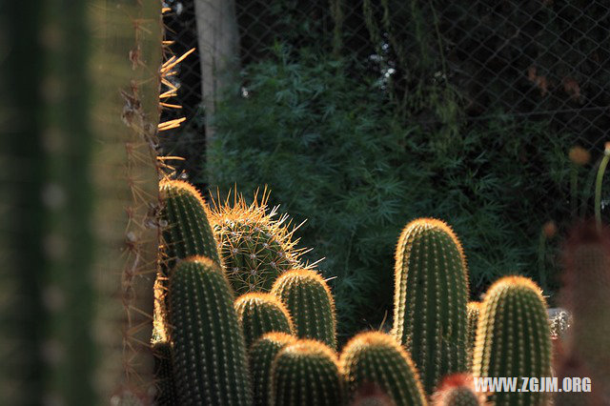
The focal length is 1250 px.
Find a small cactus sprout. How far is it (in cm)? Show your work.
Pixel: (431, 298)
Edge pixels: (425, 218), (433, 390)
Span in the image = √((433 − 425)² + (390 − 218)²) = 172 px
Actual span ≈ 25.0 cm
Depth = focal length × actual span / span in the image = 1250 × 25.0 / 172 = 181.7 cm
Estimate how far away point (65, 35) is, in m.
1.327
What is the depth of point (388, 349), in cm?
164.9
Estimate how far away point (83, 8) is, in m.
1.336
